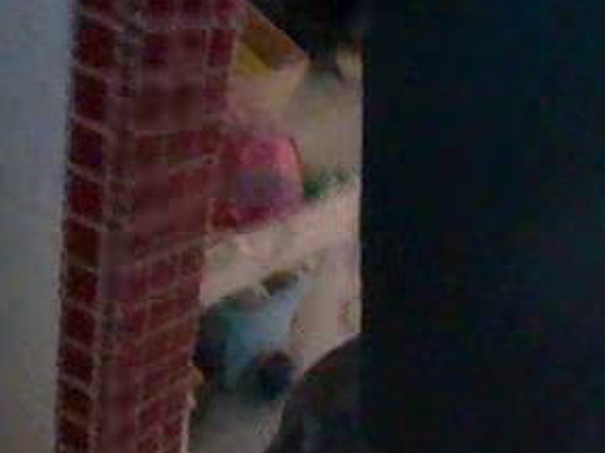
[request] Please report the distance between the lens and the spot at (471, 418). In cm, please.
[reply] 6
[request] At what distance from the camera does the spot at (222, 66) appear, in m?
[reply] 0.91
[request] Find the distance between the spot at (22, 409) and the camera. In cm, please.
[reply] 101
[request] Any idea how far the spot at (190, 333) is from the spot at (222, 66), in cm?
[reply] 32
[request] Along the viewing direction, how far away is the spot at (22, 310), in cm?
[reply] 95
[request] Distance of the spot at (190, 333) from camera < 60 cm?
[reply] no
